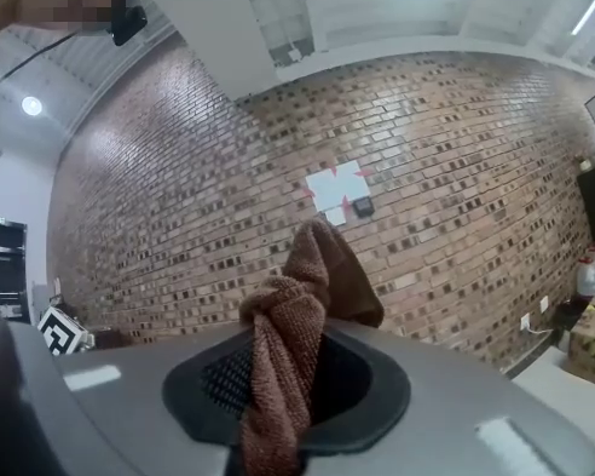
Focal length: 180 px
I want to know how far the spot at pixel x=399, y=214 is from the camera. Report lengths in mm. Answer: 877 millimetres.
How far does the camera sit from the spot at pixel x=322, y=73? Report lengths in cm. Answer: 103.1 centimetres.
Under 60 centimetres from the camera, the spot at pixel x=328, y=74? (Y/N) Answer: N.
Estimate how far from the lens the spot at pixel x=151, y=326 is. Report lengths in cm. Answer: 113.4 centimetres.
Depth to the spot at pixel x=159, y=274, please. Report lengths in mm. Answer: 1149 millimetres.
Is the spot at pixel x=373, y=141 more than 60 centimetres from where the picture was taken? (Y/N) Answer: Y.
